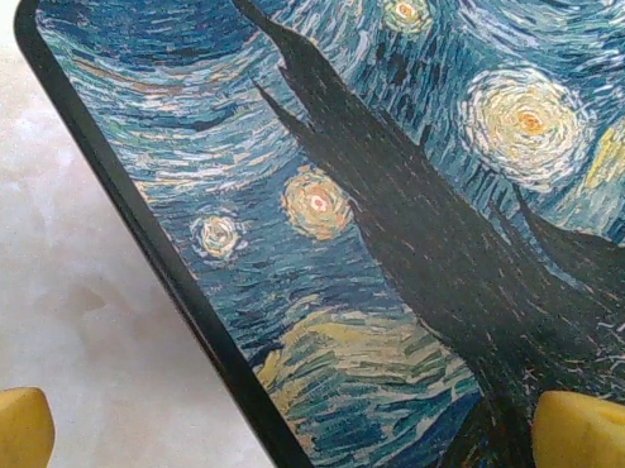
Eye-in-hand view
distance from the painted box @ (396, 181) to point (22, 307): 14 cm
point (5, 157) / point (529, 247) distance: 18 cm
sensor-to-point (600, 128) distance: 12 cm
point (5, 157) distance from viewpoint: 18 cm
the painted box @ (396, 181) camera range: 11 cm
